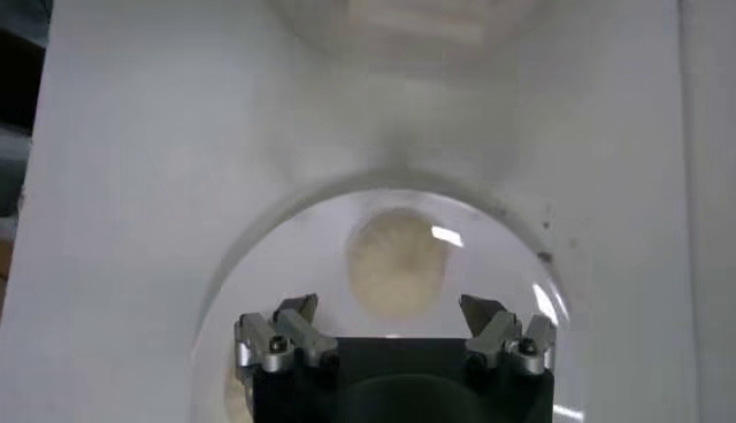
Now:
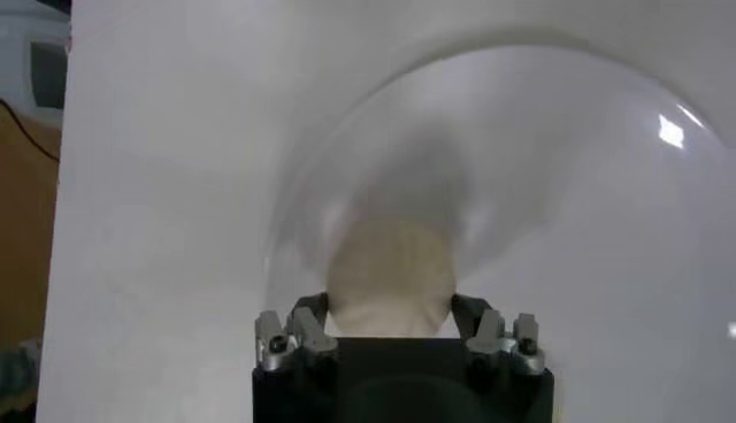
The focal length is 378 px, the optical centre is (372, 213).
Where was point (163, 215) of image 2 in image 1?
[98, 336]
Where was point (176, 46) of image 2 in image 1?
[111, 196]
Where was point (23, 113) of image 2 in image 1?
out of view
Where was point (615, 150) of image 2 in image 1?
[457, 251]
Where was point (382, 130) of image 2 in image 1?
[279, 253]
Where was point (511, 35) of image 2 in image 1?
[375, 171]
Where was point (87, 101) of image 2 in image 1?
[31, 245]
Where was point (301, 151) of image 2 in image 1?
[218, 271]
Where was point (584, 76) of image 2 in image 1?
[424, 203]
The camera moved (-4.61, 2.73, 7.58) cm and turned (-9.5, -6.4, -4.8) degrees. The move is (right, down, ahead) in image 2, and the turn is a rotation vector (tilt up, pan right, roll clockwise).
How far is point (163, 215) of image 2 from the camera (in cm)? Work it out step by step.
Same point in image 1: (98, 336)
Lens distortion: small
Corrected for the turn = (98, 336) rotated by (9.5, 6.4, 4.8) degrees = (160, 245)
Shift in y = 245 - 215 = 30 px
Pixels from centre = 245 - 213 = 32 px
Depth = (focal length × move down - pixels from centre × move ahead) / shift = (378 × 2.73 - 32 × 7.58) / 30 = (1031.94 - 242.56) / 30 = 789.38 / 30 = 26.3 cm
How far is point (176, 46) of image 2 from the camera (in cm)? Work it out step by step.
Same point in image 1: (111, 196)
Lens distortion: small
Corrected for the turn = (111, 196) rotated by (9.5, 6.4, 4.8) degrees = (168, 116)
Shift in y = 116 - 46 = 70 px
Pixels from centre = 116 - 213 = -97 px
Depth = (focal length × move down - pixels from centre × move ahead) / shift = (378 × 2.73 - (-97) × 7.58) / 70 = (1031.94 - (-735.26)) / 70 = 1767.2 / 70 = 25.2 cm
